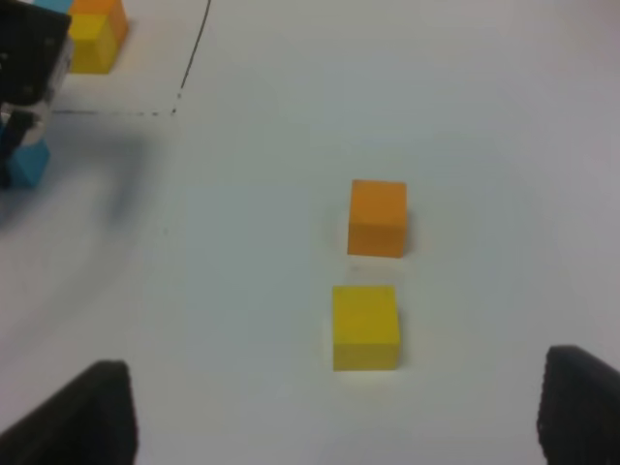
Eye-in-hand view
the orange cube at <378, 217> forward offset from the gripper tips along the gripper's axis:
27.8 centimeters
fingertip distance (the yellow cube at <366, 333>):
23.5 centimeters
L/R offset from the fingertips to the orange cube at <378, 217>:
Right: 4.5 centimeters
